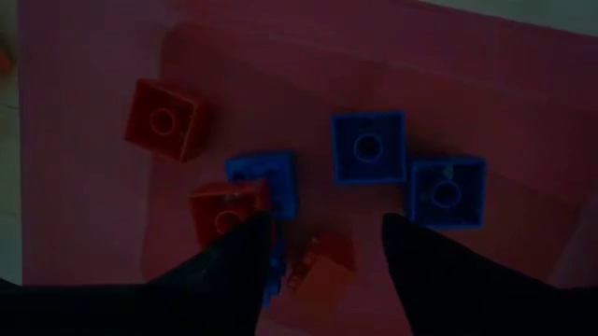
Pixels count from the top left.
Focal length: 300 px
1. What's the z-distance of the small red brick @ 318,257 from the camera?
Approx. 14.2 cm
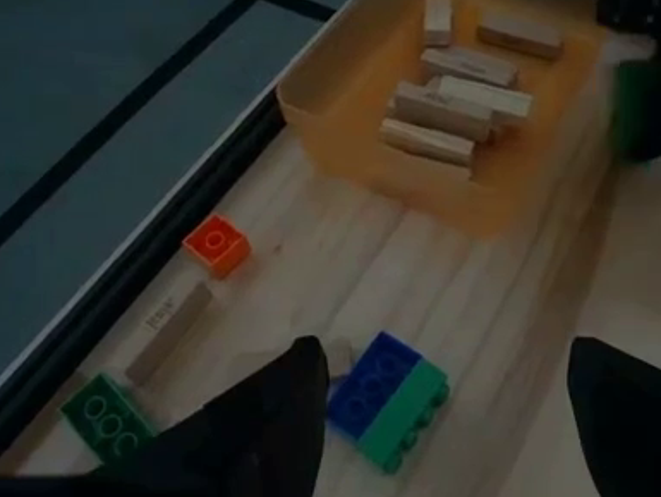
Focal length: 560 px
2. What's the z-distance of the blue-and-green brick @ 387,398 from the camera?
Approx. 32.0 cm
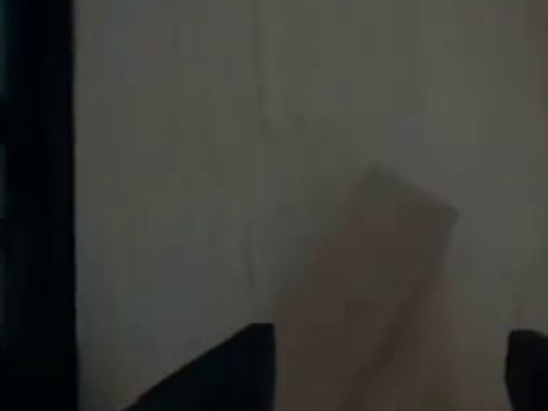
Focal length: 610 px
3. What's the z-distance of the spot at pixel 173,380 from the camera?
Approx. 8.2 cm
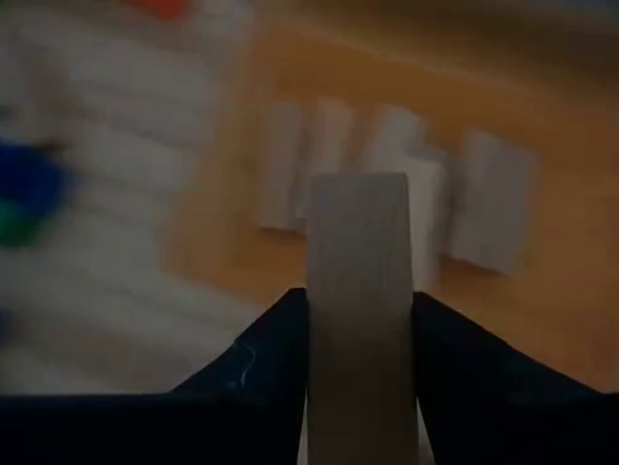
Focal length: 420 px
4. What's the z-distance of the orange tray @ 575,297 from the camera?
Approx. 23.4 cm
